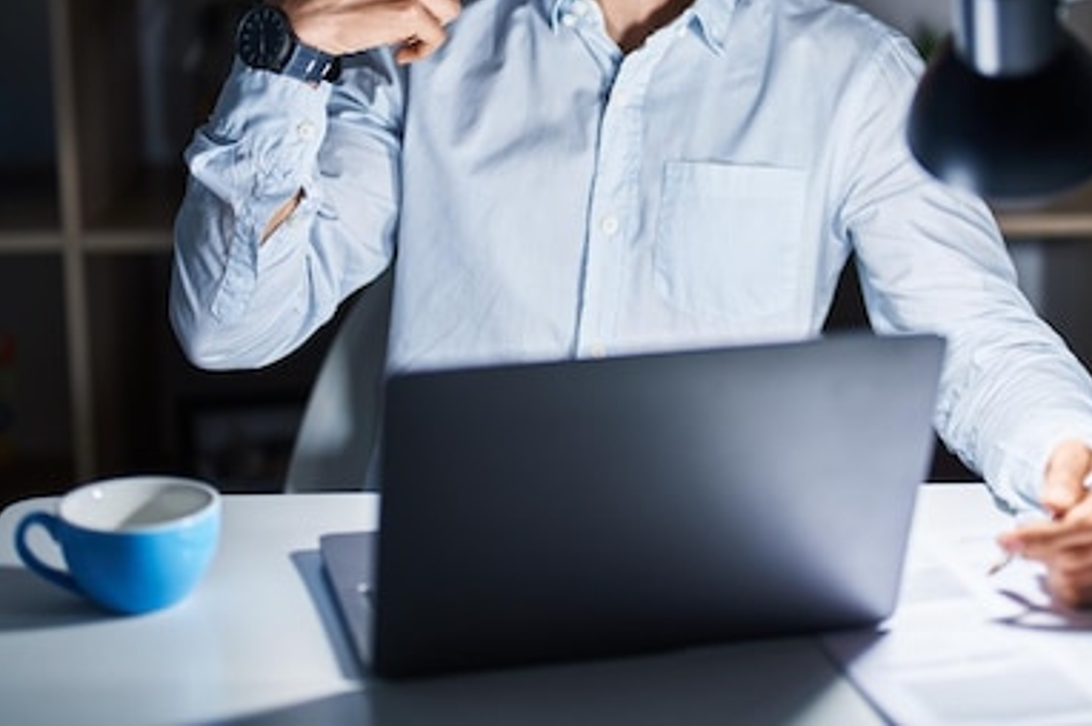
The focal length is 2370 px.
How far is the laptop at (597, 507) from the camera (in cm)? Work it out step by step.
Edges: (323, 539), (919, 488)
Real size ≈ 35.8 cm
Apparent size = √((919 - 323)² + (539 - 488)²) = 598 px
Depth = focal length · real size / apparent size = 2370 · 35.8 / 598 = 141.9 cm
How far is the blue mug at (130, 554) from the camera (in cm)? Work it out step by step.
Edges: (12, 540), (220, 540)
Real size ≈ 13.4 cm
Apparent size = 220 - 12 = 208 px
Depth = focal length · real size / apparent size = 2370 · 13.4 / 208 = 152.7 cm
